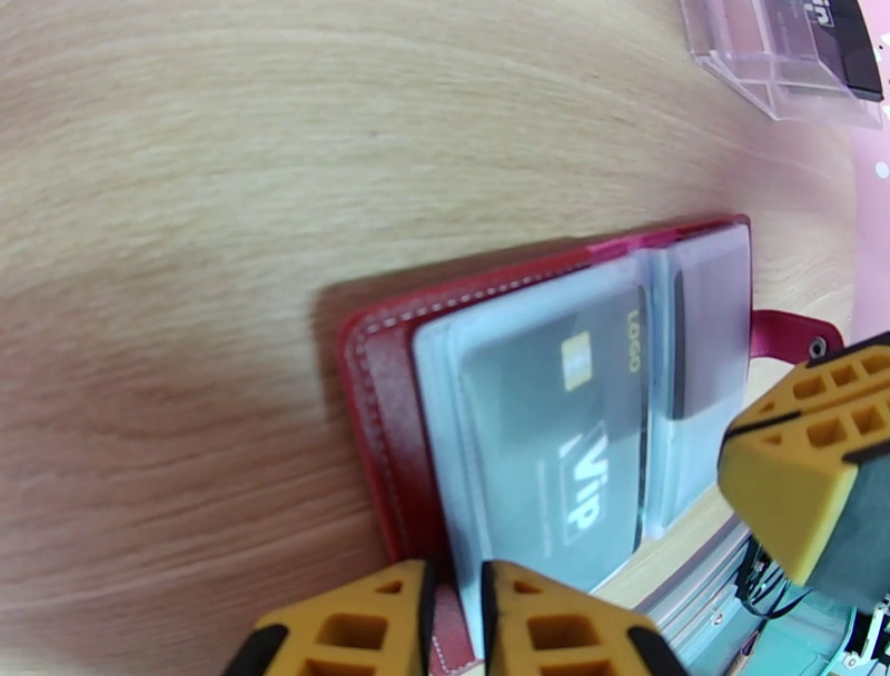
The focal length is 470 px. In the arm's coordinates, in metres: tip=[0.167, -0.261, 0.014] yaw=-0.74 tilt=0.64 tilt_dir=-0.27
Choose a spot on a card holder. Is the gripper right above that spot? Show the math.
Card holder: pixel (382, 378)
Where the gripper would land: (455, 574)
Offset right in the picture ≈ -0.014 m
Offset up in the picture ≈ 0.045 m
Picture right, in the arm's axes = (cos(yaw), sin(yaw)) = (cos(-0.74), sin(-0.74)) = (0.738, -0.674)
Picture up, in the arm's axes = (-sin(yaw), cos(yaw)) = (0.674, 0.738)
Move = offset right × picture right + offset up × picture up = -0.014 × (0.738, -0.674) + 0.045 × (0.674, 0.738) = (0.020, 0.043) m
Target = tip + move = (0.167, -0.261) + (0.020, 0.043) = (0.187, -0.218) m
Length of the move = √(0.020² + 0.043²) = 0.047 m
Lined up (within 0.02 m)? 0.047 ≥ 0.02, so no
